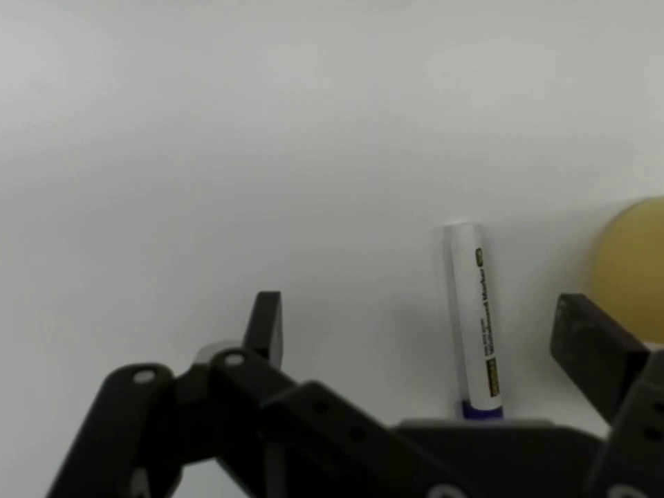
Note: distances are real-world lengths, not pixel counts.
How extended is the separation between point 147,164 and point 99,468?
194 millimetres

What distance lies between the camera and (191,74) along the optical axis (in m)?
0.246

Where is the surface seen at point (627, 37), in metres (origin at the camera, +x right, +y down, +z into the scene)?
(0.141, -0.101, 0.244)

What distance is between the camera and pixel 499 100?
24.8 centimetres

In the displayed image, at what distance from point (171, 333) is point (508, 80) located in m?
0.211

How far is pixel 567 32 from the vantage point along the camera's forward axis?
0.244 m

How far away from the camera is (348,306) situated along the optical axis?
0.861ft

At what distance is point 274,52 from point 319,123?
0.129 feet

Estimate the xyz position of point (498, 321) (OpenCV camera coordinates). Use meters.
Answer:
(0.086, 0.037, 0.263)

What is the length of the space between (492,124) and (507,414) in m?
0.151

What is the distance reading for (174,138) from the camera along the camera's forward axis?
25.0 centimetres

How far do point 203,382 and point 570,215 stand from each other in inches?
8.29

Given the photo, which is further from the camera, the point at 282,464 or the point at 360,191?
the point at 360,191

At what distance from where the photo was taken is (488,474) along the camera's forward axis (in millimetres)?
85

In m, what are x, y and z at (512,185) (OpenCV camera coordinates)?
(0.090, -0.031, 0.254)

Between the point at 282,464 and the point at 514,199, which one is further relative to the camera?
the point at 514,199

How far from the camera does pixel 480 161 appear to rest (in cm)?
25.2

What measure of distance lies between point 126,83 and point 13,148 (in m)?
0.066

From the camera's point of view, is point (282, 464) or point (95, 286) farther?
point (95, 286)

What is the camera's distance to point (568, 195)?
0.254m

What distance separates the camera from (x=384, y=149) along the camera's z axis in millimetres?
251
